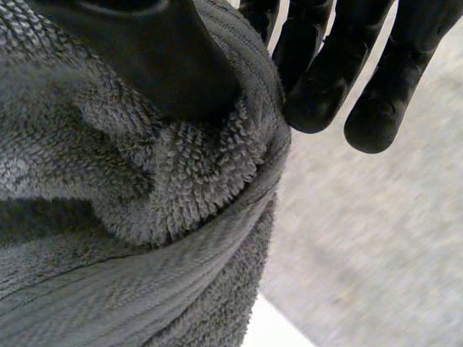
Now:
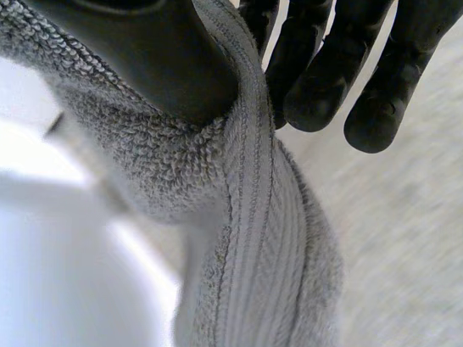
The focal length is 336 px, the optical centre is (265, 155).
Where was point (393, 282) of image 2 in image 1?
[331, 192]
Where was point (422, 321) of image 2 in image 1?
[350, 220]
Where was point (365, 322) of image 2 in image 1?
[309, 222]
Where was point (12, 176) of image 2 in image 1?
out of view
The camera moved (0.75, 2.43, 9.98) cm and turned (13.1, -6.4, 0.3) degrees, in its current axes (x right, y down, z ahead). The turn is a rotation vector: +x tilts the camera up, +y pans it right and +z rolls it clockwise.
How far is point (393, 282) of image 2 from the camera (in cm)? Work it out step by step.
Same point in image 1: (331, 192)
Lens distortion: small
Corrected for the turn = (331, 192) rotated by (-13.1, 6.4, -0.3) degrees = (376, 275)
Disparity in x = 376 - 393 = -17 px
Pixels from centre = 376 - 265 = 111 px
Depth = (focal length × move right - pixels from centre × move ahead) / disparity = (336 × 0.75 - 111 × 9.98) / (-17) = (252 - 1107.78) / (-17) = -855.78 / (-17) = 50.3 cm
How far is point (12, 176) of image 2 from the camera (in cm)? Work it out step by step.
Same point in image 1: out of view, so can't triangulate
Estimated depth ≈ 62.0 cm
